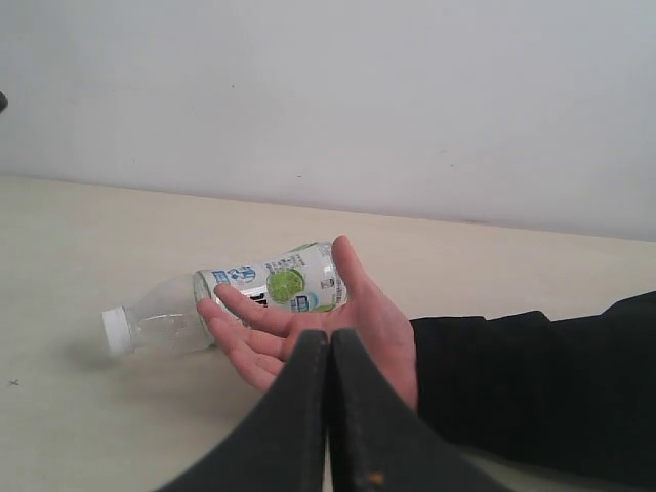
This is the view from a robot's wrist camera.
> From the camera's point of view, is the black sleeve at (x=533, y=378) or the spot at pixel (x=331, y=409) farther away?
the black sleeve at (x=533, y=378)
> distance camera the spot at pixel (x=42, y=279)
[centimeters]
about 54.3cm
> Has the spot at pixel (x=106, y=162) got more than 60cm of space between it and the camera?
yes
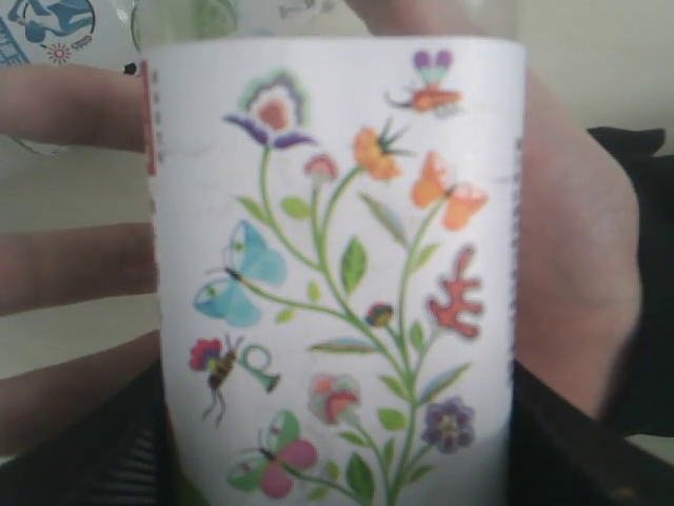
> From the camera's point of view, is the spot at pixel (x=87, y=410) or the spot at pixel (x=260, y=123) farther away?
the spot at pixel (x=87, y=410)
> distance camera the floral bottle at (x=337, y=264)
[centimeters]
about 6.9cm
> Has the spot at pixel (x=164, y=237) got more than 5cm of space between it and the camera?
yes
